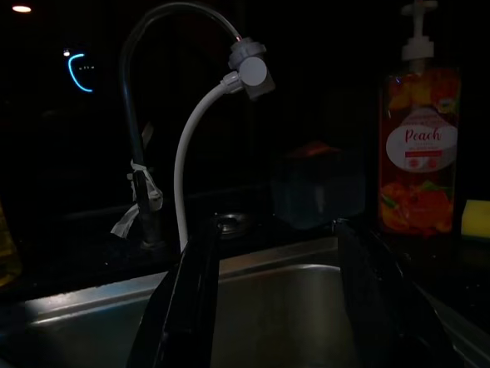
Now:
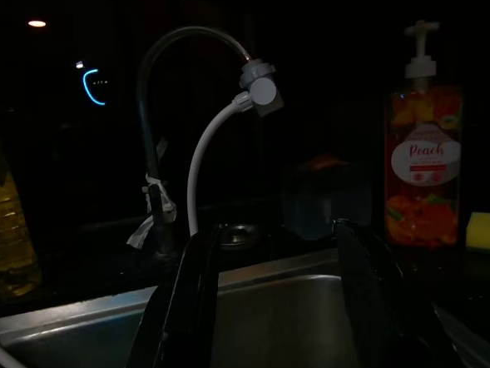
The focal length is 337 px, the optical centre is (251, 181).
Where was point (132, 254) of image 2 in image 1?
[117, 243]
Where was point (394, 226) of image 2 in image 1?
[388, 213]
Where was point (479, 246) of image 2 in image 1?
[475, 234]
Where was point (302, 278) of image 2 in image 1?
[294, 268]
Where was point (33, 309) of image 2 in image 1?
[14, 301]
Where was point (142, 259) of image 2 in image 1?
[127, 249]
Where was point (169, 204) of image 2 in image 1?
[155, 191]
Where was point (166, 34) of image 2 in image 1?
[150, 10]
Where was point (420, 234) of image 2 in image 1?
[415, 222]
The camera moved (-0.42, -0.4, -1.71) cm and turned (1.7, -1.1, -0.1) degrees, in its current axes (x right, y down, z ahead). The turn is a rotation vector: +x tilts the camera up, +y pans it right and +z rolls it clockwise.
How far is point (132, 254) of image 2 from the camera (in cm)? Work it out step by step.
Match in image 1: (117, 243)
Lens distortion: small
Without the rotation = (117, 243) rotated by (-1.7, 1.1, 0.1) degrees = (124, 253)
Shift in x = 124 - 132 = -8 px, too small to triangulate
Depth by eye ~ 50.1 cm
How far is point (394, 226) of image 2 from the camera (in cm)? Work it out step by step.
Match in image 1: (388, 213)
Lens distortion: small
Without the rotation = (388, 213) rotated by (-1.7, 1.1, 0.1) degrees = (396, 224)
Shift in x = 396 - 394 = 2 px, too small to triangulate
Depth by eye ~ 45.0 cm
